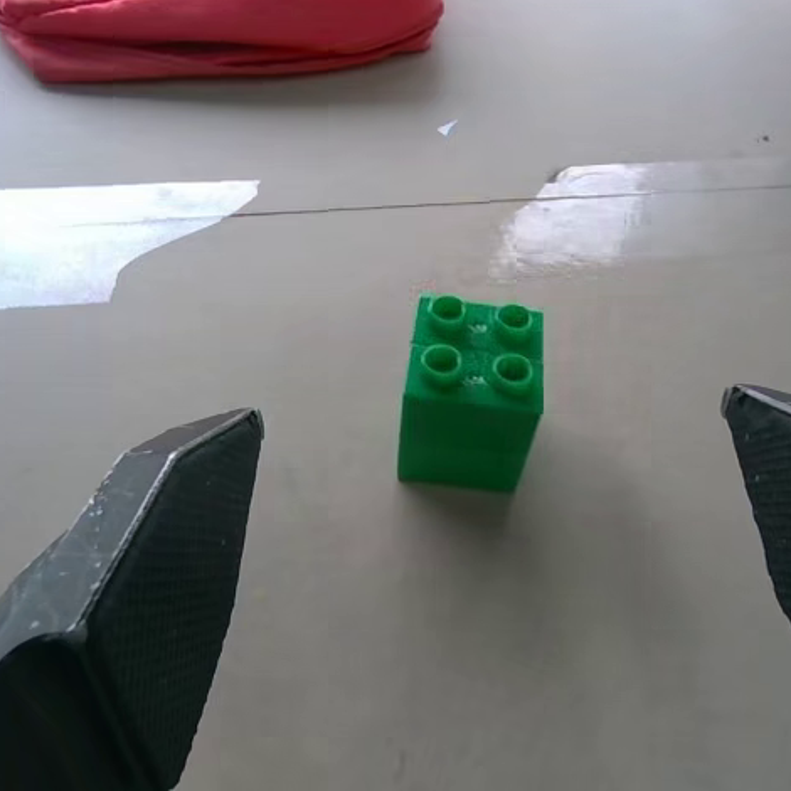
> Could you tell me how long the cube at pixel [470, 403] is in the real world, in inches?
About 1.7 inches
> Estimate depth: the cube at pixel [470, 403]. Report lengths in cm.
About 13.9 centimetres
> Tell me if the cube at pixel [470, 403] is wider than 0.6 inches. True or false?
True
